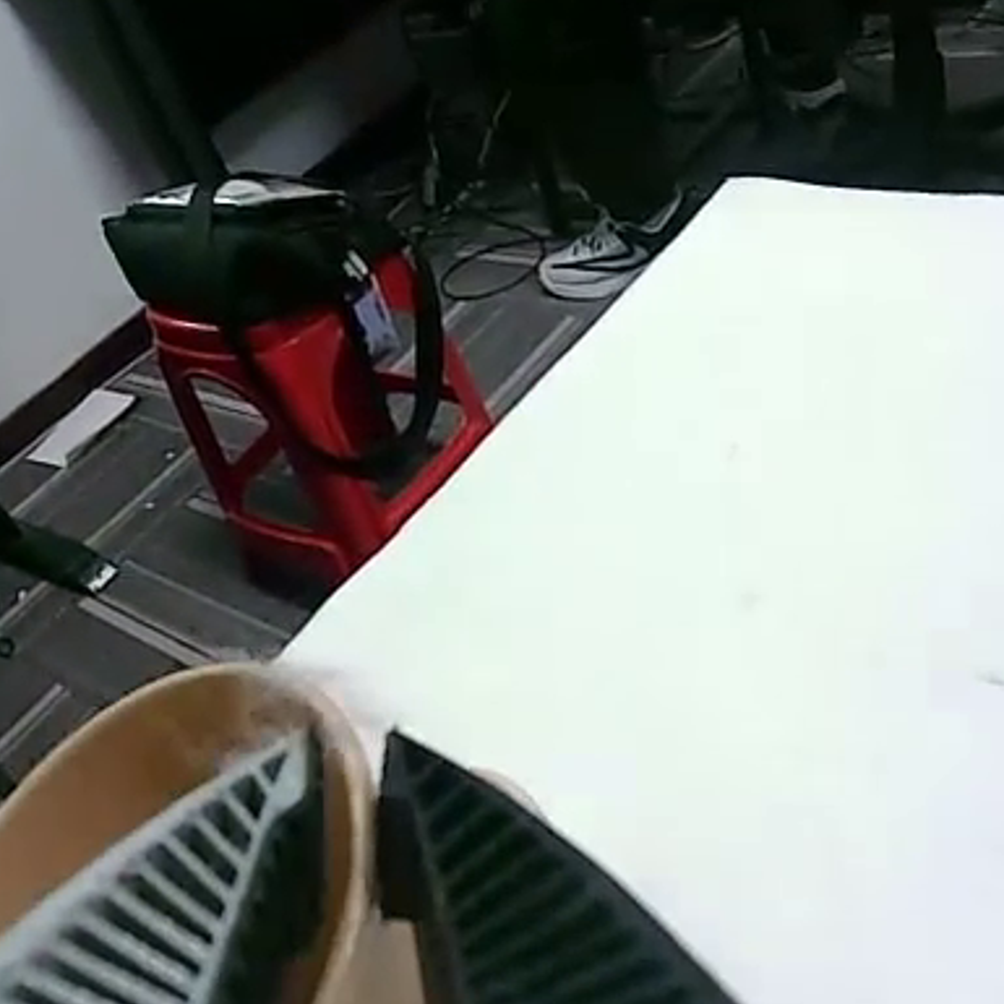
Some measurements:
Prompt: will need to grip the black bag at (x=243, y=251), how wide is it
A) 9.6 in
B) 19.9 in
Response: A

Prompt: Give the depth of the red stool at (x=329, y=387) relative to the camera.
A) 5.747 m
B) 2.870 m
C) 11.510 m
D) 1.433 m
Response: D

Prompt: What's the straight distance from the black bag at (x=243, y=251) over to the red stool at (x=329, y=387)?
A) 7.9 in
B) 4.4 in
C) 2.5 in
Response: A

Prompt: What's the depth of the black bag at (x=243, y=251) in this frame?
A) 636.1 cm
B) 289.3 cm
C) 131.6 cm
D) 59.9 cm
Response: C

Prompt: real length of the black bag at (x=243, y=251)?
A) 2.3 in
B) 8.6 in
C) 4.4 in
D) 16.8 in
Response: D

